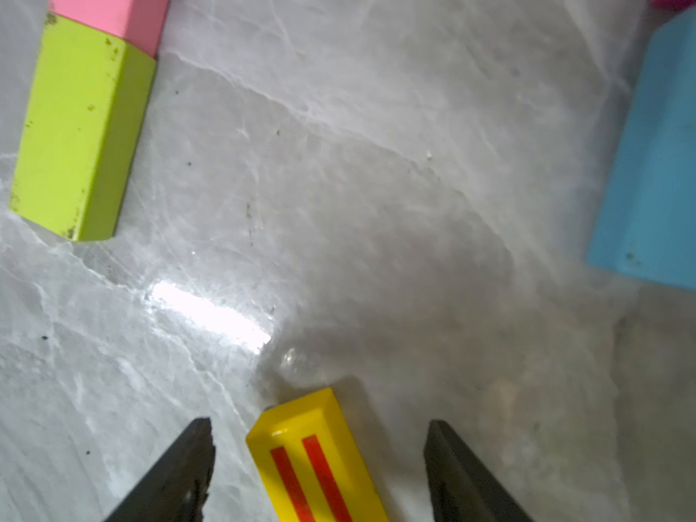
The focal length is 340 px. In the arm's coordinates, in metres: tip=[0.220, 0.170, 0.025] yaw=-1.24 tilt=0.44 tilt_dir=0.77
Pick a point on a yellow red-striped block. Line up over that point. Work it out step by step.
Yellow red-striped block: at (301, 444)
Going straight down, the gripper lands at: (325, 430)
Gap right in the picture ≈ -0.007 m
Gap up in the picture ≈ -0.005 m
Picture right, in the arm's axes = (cos(yaw), sin(yaw)) = (cos(-1.24), sin(-1.24)) = (0.325, -0.946)
Picture up, in the arm's axes = (-sin(yaw), cos(yaw)) = (0.946, 0.325)
Move = gap right × picture right + gap up × picture up = -0.007 × (0.325, -0.946) + (-0.005) × (0.946, 0.325) = (-0.007, 0.005) m
Goal = tip + move = (0.220, 0.170) + (-0.007, 0.005) = (0.213, 0.175) m
Distance to move = √((-0.007)² + 0.005²) = 0.009 m
Lined up to begin with (within 0.02 m)? 0.009 < 0.02, so yes
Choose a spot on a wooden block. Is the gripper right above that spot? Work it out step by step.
Wooden block: at (93, 72)
Going straight down, the gripper lands at: (325, 430)
Gap right in the picture ≈ -0.072 m
Gap up in the picture ≈ 0.100 m
Picture right, in the arm's axes = (cos(yaw), sin(yaw)) = (cos(-1.24), sin(-1.24)) = (0.325, -0.946)
Picture up, in the arm's axes = (-sin(yaw), cos(yaw)) = (0.946, 0.325)
Move = gap right × picture right + gap up × picture up = -0.072 × (0.325, -0.946) + 0.100 × (0.946, 0.325) = (0.071, 0.101) m
Goal = tip + move = (0.220, 0.170) + (0.071, 0.101) = (0.291, 0.271) m
Distance to move = √(0.071² + 0.101²) = 0.123 m
Lined up (within 0.02 m)? 0.123 ≥ 0.02, so no
